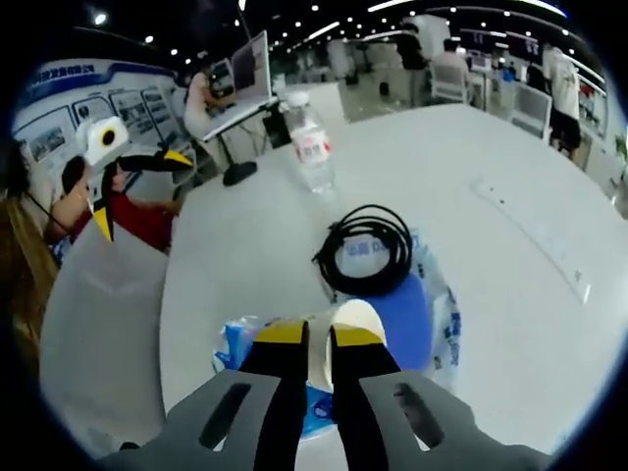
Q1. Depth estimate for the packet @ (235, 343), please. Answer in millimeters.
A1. 171 millimeters

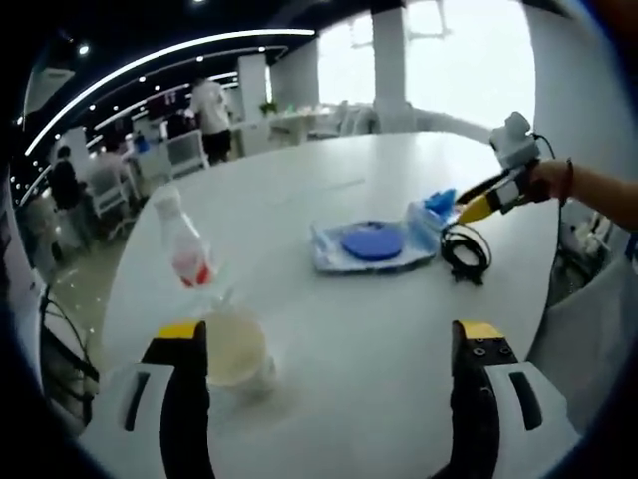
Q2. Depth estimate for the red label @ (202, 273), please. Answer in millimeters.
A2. 215 millimeters

